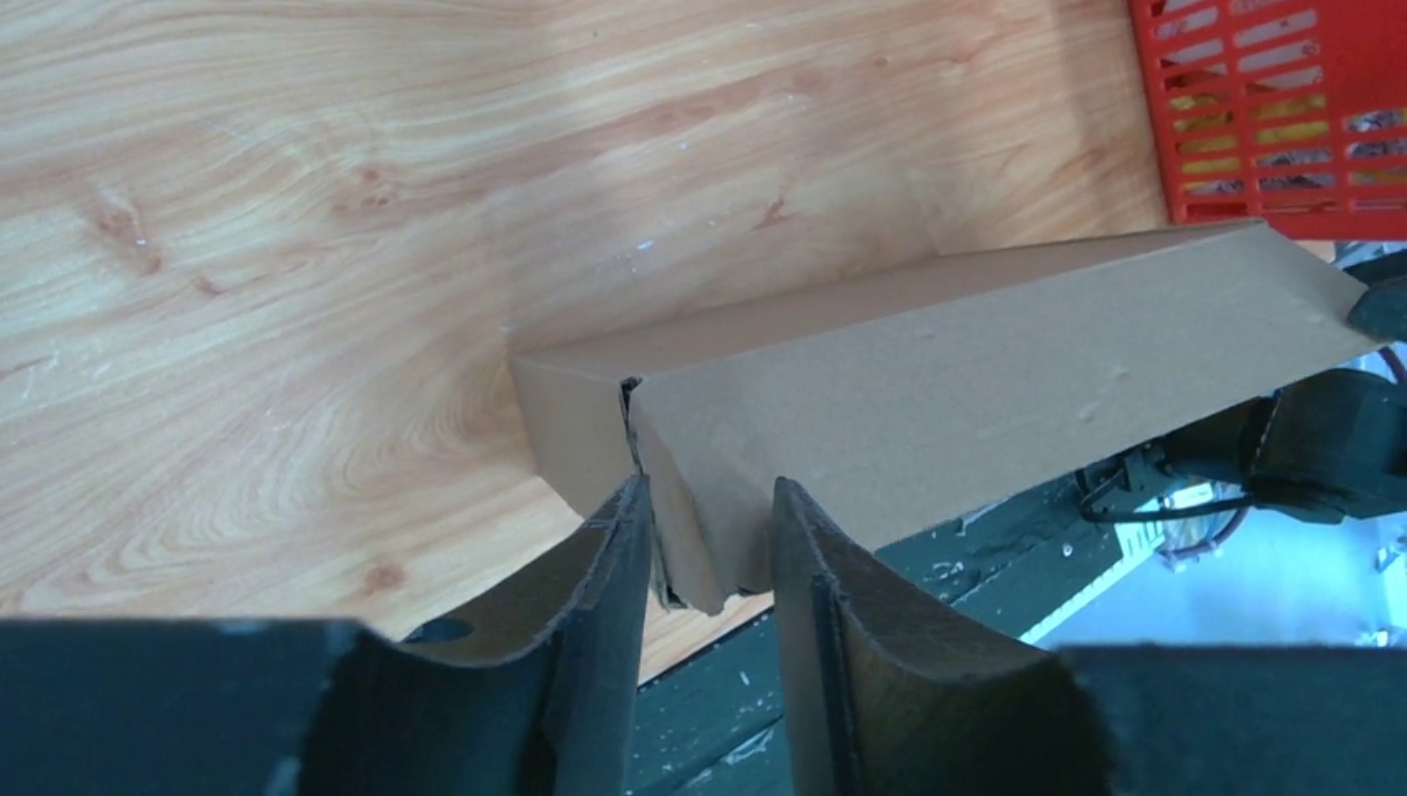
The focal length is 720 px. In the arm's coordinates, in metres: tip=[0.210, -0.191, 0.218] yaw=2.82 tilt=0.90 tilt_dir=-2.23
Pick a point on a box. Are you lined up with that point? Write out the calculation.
Box: at (925, 385)
Where the gripper would land, going straight down: (667, 469)
Error right in the image ≈ 0.072 m
Error up in the image ≈ 0.021 m
Image right, in the arm's axes = (cos(yaw), sin(yaw)) = (cos(2.82), sin(2.82)) = (-0.949, 0.316)
Image up, in the arm's axes = (-sin(yaw), cos(yaw)) = (-0.316, -0.949)
Move = error right × image right + error up × image up = 0.072 × (-0.949, 0.316) + 0.021 × (-0.316, -0.949) = (-0.075, 0.003) m
New position = tip + move = (0.210, -0.191) + (-0.075, 0.003) = (0.135, -0.188) m
Length of the move = √((-0.075)² + 0.003²) = 0.075 m
Lined up (within 0.02 m)? 0.075 ≥ 0.02, so no
